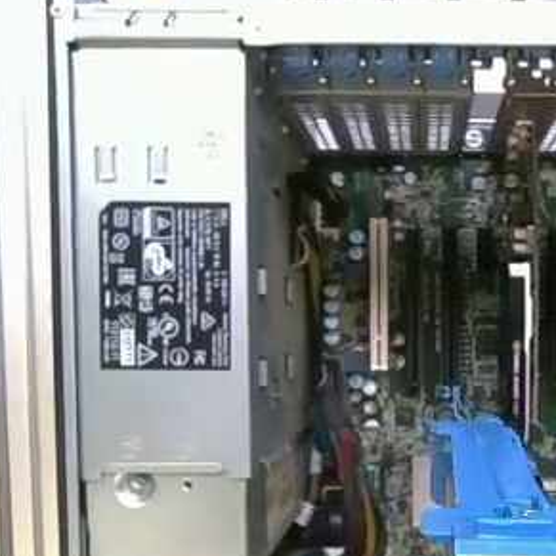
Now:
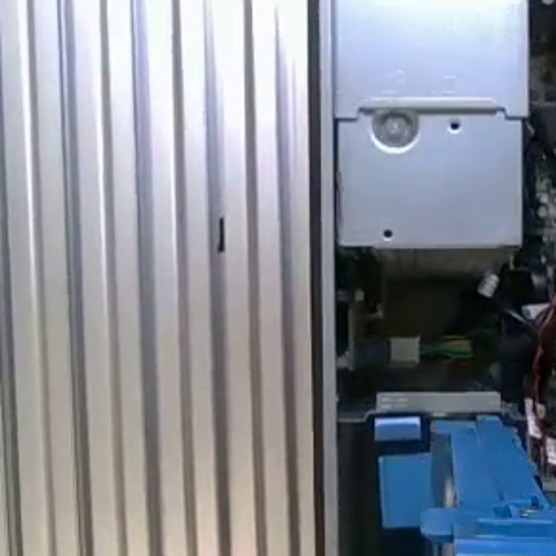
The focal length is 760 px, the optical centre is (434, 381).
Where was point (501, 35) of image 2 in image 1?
[224, 408]
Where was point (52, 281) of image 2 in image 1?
out of view
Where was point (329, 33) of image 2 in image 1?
[75, 409]
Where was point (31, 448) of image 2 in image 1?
out of view
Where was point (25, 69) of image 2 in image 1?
out of view
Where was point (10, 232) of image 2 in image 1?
out of view
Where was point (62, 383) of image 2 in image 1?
out of view
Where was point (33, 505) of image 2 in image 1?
out of view
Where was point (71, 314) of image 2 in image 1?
out of view
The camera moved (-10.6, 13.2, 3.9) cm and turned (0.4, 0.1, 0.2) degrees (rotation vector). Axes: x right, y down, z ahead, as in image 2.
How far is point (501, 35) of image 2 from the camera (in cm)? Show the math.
Same point in image 1: (224, 408)
Lens distortion: small
Corrected for the turn = (224, 408) rotated by (-0.4, -0.1, -0.2) degrees = (223, 414)
Parallax in y = 414 − 35 = 379 px
Pixels from centre = 414 − 381 = 33 px
Depth = (focal length × move down − pixels from centre × move ahead) ÷ parallax = (760 × 13.2 − 33 × 3.9) ÷ 379 = (10032 − 128.7) ÷ 379 = 9903.3 ÷ 379 = 26.1 cm
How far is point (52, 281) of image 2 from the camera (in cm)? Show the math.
Same point in image 1: out of view, so can't triangulate
Estimated depth ≈ 43.0 cm
